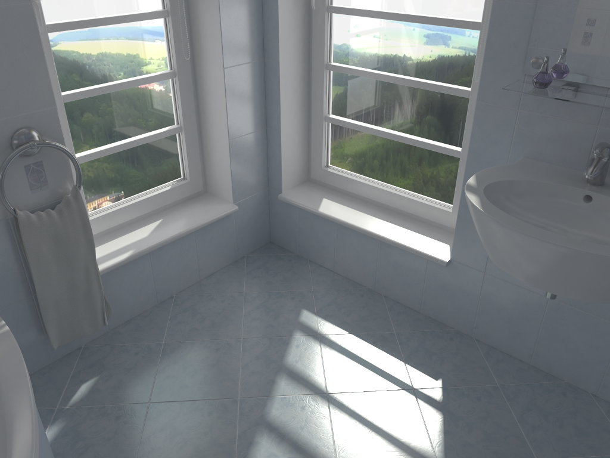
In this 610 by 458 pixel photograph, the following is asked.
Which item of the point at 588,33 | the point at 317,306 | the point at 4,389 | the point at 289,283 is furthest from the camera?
the point at 289,283

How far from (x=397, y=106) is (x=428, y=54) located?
0.27 metres

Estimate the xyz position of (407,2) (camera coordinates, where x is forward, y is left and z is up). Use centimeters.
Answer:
(213, -41, 92)

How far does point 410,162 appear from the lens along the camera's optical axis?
2.41 metres

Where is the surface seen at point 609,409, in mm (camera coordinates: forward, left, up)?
(1942, -1120, -665)

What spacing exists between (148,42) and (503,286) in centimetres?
177

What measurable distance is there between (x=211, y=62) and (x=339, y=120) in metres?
0.67

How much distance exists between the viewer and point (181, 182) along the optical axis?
2.60 metres

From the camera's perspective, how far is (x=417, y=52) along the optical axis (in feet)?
7.18

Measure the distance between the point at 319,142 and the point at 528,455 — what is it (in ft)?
5.48

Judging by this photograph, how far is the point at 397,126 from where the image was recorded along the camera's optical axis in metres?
2.39

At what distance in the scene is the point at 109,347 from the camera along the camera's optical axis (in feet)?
7.29

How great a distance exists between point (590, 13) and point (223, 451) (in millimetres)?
1789

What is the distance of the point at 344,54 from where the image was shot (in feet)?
7.98

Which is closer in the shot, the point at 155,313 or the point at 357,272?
the point at 155,313

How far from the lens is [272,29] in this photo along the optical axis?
2.38 m

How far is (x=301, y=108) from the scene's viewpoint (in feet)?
8.72

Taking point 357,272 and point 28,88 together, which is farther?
point 357,272

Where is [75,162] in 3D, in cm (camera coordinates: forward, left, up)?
(189, 82, 24)

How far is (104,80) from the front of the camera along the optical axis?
2137mm

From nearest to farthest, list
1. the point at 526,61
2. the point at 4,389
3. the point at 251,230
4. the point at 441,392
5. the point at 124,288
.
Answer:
1. the point at 4,389
2. the point at 526,61
3. the point at 441,392
4. the point at 124,288
5. the point at 251,230

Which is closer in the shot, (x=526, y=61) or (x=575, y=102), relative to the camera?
(x=575, y=102)

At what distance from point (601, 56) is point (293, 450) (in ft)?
5.16
